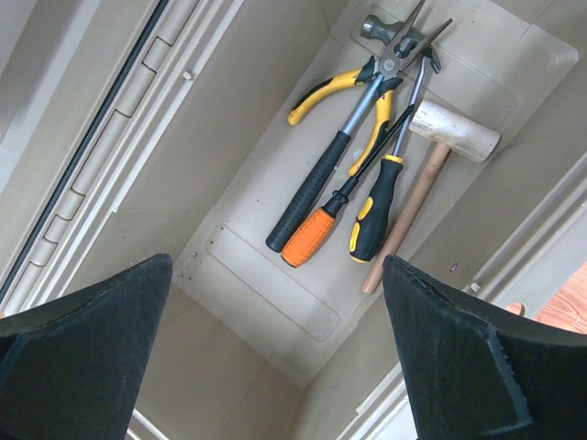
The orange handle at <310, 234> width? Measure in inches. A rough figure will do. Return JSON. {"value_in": 1}
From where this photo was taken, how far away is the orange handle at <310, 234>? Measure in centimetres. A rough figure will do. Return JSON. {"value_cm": 34}
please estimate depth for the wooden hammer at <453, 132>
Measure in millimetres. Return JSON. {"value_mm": 306}
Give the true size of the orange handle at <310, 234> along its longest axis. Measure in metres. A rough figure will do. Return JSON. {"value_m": 0.06}
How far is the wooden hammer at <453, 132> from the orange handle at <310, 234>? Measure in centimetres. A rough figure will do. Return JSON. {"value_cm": 16}
